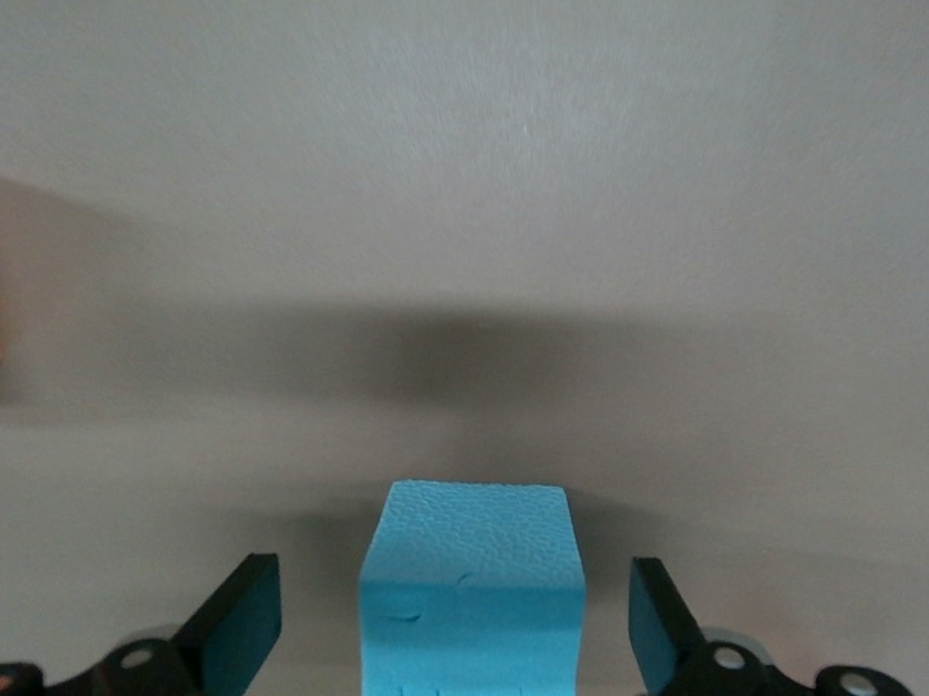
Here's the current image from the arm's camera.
I want to know the distance between the gripper fingertips and the resting block @ (470, 575). Use meters. Return JSON.
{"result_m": 0.014}
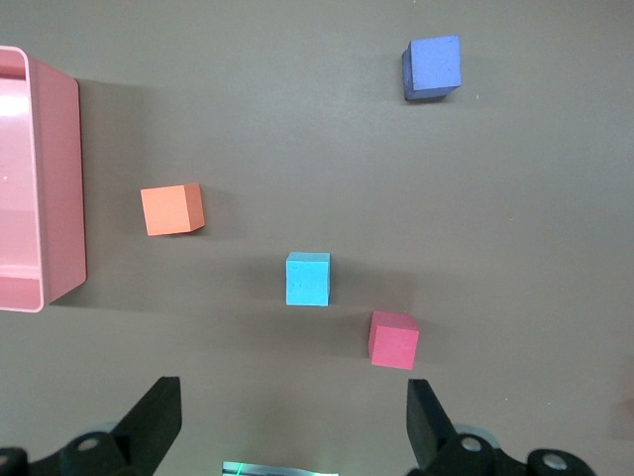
I want to know the distance between the gripper fingertips and the blue block @ (432, 74). Use meters. Return JSON.
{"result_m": 0.429}
